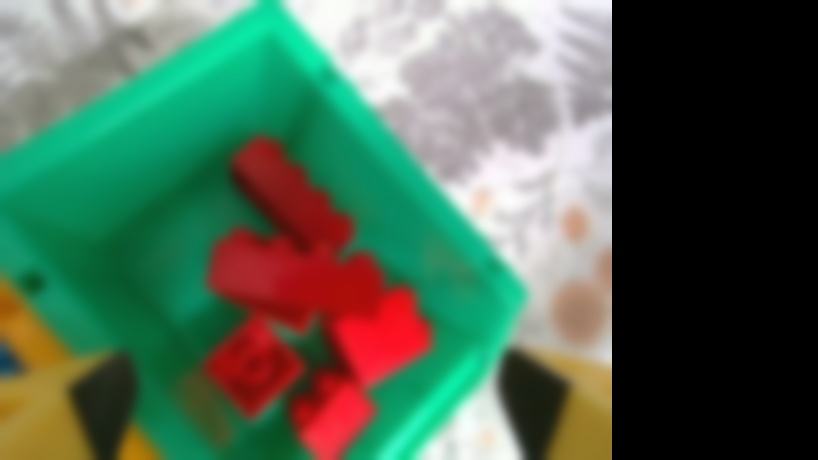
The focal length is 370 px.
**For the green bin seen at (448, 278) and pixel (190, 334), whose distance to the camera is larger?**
The more distant is pixel (190, 334).

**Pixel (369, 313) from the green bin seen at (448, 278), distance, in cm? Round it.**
I'd say 4 cm.

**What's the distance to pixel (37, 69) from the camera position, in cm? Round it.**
Pixel (37, 69) sits about 19 cm away.

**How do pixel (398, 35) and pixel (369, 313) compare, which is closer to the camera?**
It's pixel (369, 313).

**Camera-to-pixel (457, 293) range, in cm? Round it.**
Looks like 15 cm.

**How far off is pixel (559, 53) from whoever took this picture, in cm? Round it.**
Maybe 25 cm.

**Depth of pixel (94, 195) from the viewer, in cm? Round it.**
It's 14 cm away.

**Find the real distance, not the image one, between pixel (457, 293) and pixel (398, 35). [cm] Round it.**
Just about 17 cm.

